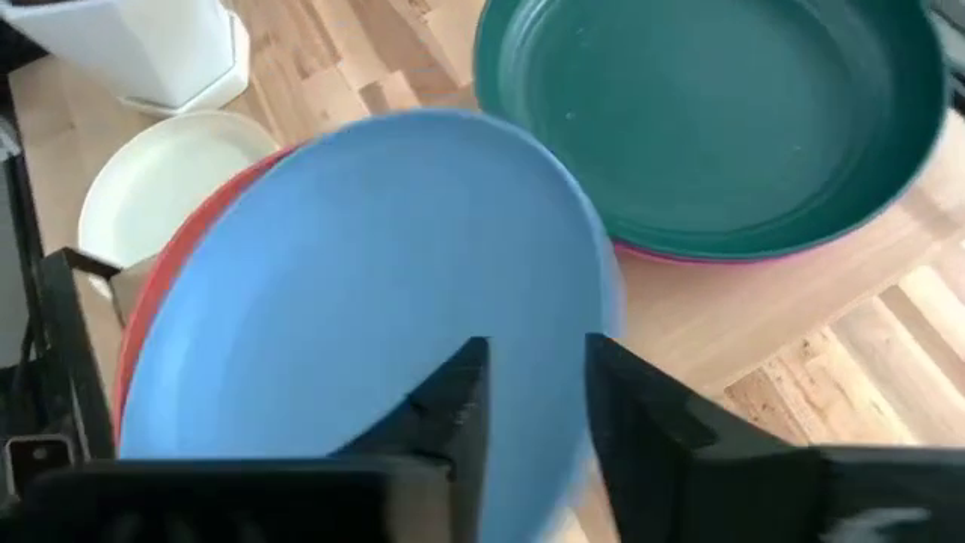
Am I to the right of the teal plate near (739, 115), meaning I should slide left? No
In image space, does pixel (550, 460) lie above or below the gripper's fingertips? Below
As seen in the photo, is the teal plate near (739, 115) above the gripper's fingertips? Yes
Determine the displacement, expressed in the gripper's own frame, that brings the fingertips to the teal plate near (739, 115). Right: 10.5 cm, up: 4.4 cm and forward: 14.6 cm
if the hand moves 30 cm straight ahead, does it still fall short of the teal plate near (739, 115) No
